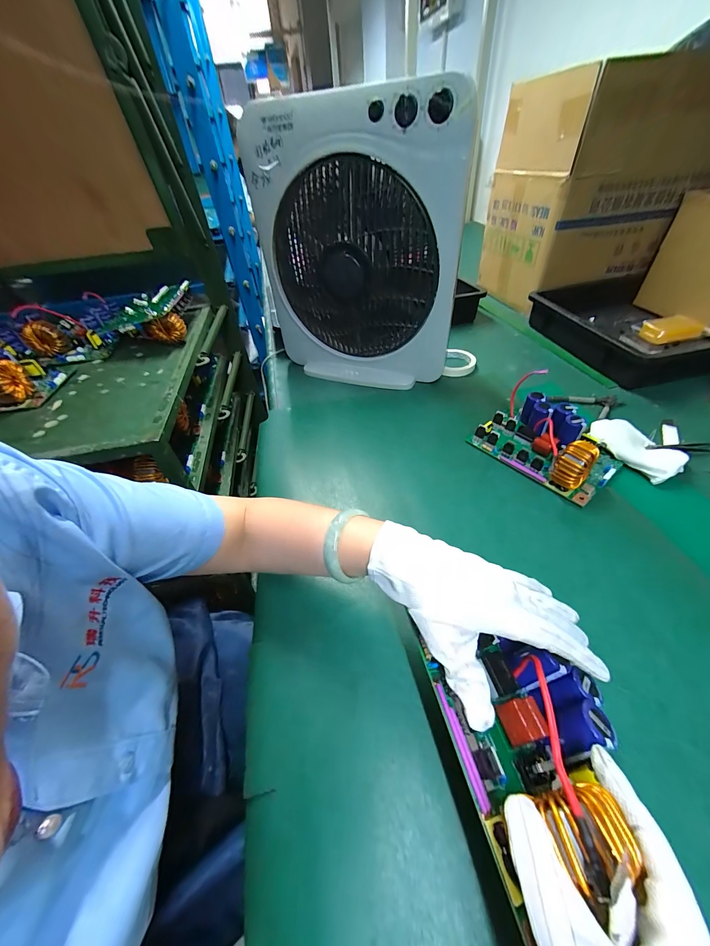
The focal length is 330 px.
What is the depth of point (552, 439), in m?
0.484
